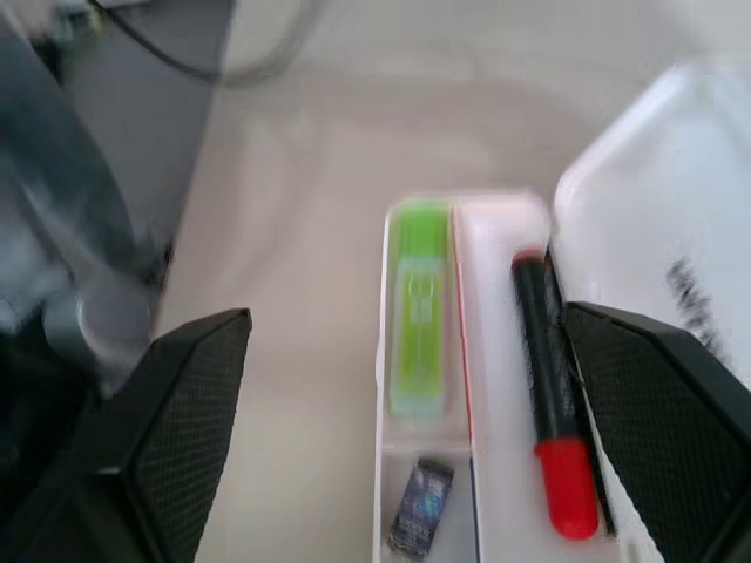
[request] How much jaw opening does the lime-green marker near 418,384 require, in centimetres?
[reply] It's about 2.4 cm across.
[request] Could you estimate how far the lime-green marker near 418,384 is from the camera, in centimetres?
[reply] 20.1 cm, roughly.
